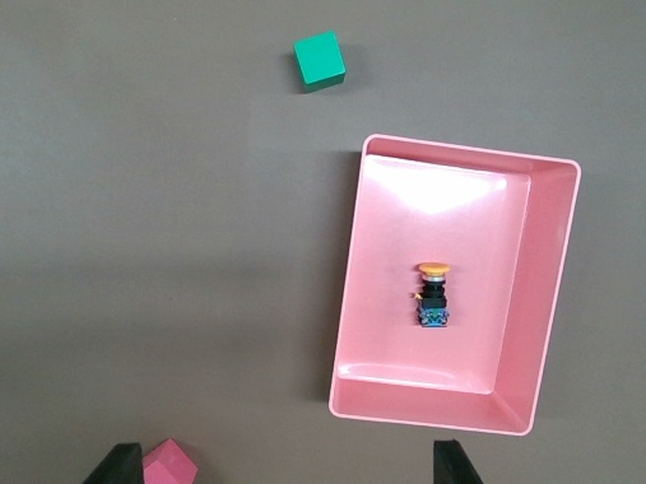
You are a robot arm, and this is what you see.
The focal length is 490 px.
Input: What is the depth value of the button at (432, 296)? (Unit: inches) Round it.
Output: roughly 24 inches
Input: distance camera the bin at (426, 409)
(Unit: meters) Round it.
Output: roughly 0.60 meters
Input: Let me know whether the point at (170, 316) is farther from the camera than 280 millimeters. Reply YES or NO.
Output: YES
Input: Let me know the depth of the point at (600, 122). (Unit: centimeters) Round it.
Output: roughly 63 centimeters
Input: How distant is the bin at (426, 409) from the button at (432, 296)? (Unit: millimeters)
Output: roughly 141 millimeters
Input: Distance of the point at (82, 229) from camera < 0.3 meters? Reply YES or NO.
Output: NO
